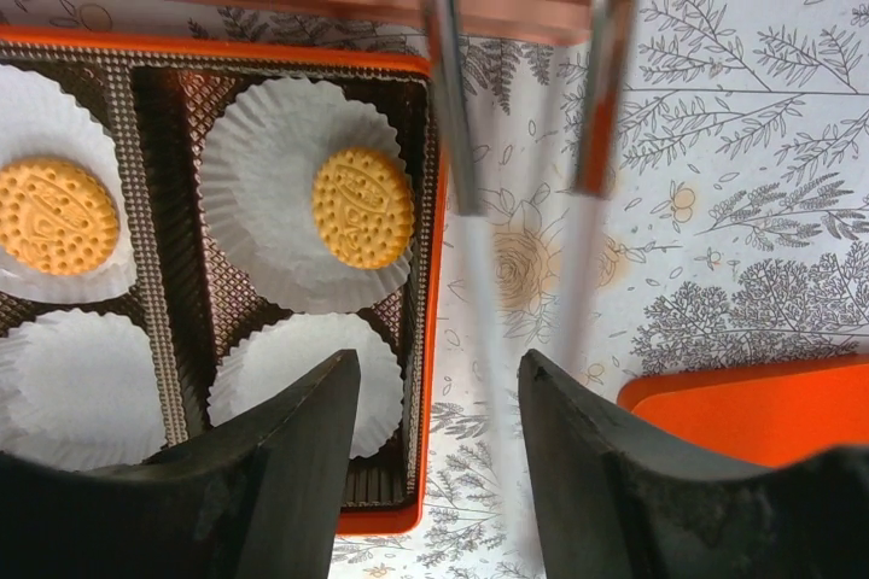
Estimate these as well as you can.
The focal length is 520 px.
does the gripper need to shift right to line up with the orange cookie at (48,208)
no

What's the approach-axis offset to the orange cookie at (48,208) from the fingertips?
7.8cm

